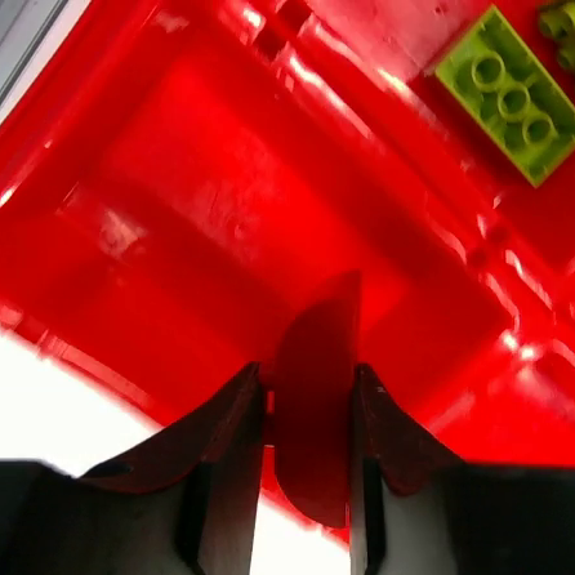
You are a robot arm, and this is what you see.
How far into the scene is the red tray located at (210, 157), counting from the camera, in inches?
8.3 in
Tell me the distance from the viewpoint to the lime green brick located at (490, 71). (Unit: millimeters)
192 mm
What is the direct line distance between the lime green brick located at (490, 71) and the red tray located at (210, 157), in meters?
0.116 m
